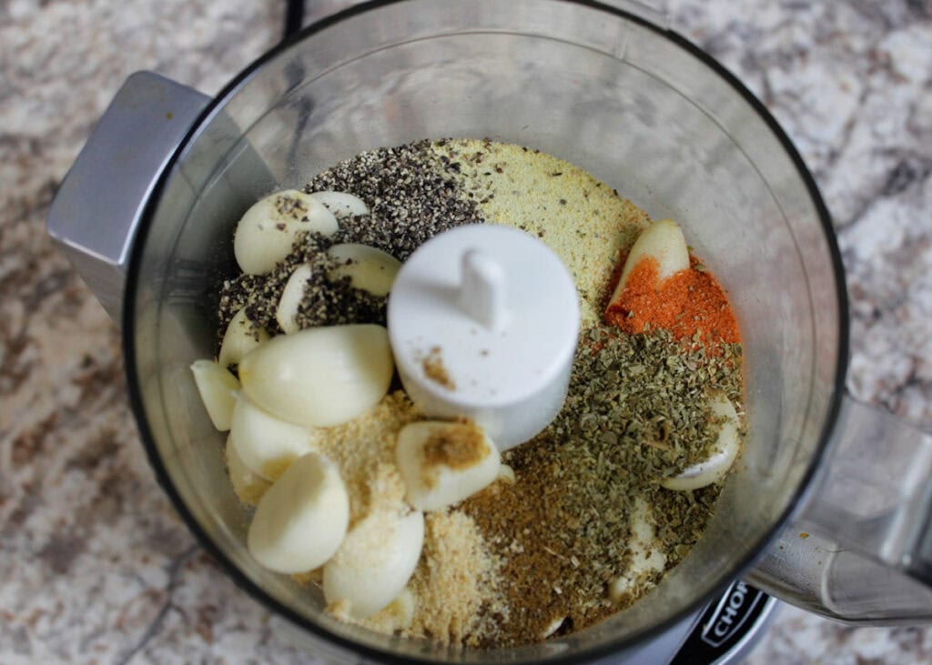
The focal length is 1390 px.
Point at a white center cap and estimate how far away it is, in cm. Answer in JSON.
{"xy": [486, 328], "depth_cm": 24.1}
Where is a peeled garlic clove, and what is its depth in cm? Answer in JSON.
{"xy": [320, 375], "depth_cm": 24.7}
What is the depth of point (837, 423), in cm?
23.8
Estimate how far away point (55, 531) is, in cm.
33.8
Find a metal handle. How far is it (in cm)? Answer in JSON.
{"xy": [119, 180], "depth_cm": 26.3}
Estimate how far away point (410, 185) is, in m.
0.288
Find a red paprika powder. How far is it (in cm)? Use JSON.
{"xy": [674, 305], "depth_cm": 28.3}
